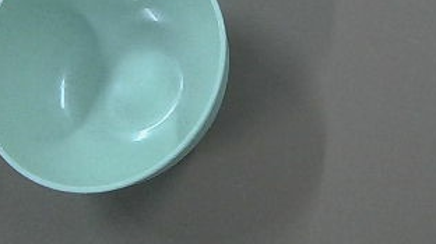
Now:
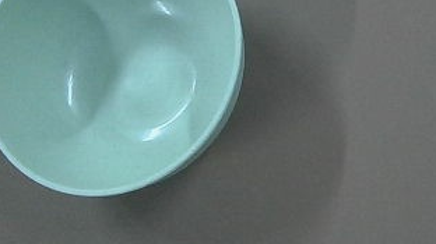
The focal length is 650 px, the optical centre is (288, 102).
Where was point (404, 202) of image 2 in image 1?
[381, 197]
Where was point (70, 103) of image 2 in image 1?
[63, 106]
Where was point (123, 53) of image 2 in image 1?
[113, 59]
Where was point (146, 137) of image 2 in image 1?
[135, 138]
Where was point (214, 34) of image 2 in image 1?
[200, 39]
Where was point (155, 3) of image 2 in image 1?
[144, 11]
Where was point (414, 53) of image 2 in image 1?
[389, 57]
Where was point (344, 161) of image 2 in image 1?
[324, 159]
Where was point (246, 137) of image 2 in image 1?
[231, 137]
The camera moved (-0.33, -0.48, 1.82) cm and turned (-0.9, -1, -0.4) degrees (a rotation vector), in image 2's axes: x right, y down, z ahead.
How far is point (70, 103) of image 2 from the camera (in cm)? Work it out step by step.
Match in image 1: (63, 106)
Lens distortion: small
Without the rotation = (63, 106) rotated by (0.9, 1, 0.4) degrees = (76, 94)
Shift in y = 94 - 103 = -9 px, too small to triangulate
Estimated depth ≈ 35.6 cm
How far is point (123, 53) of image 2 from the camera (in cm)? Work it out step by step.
Match in image 1: (113, 59)
Lens distortion: small
Without the rotation = (113, 59) rotated by (0.9, 1, 0.4) degrees = (125, 48)
Shift in y = 48 - 53 = -5 px, too small to triangulate
Estimated depth ≈ 36.3 cm
